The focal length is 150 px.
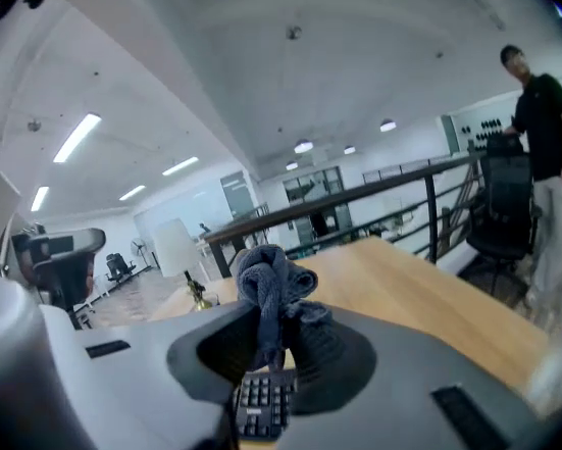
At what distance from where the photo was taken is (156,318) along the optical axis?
1.693 ft

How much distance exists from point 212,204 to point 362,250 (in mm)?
5175

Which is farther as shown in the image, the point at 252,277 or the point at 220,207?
the point at 220,207

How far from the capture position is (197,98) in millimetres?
998

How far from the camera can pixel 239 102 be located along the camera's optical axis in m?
2.731

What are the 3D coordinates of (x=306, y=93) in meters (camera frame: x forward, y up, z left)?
(2.952, 3.092, -0.624)

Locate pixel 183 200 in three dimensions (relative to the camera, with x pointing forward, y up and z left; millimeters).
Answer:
(4813, 858, 3431)

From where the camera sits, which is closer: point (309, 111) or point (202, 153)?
point (309, 111)

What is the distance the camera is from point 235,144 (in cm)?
230.5

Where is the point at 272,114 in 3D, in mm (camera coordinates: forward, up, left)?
(3548, 2909, 197)

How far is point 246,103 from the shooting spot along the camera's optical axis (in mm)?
2837

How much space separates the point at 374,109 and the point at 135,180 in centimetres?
863.8

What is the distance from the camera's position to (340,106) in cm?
371.4

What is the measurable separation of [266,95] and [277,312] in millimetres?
3935

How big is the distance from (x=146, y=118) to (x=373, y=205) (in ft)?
27.620

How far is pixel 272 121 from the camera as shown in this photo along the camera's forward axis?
3883 millimetres

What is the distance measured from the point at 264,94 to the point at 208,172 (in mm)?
3351

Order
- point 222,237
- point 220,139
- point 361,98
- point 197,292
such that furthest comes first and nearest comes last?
point 361,98
point 220,139
point 222,237
point 197,292

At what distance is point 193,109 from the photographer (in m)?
1.111

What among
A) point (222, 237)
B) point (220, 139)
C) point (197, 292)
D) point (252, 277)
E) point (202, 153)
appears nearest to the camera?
point (252, 277)

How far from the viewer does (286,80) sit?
2406 mm

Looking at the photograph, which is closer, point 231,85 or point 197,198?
point 231,85

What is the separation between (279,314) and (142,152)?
528.1 centimetres
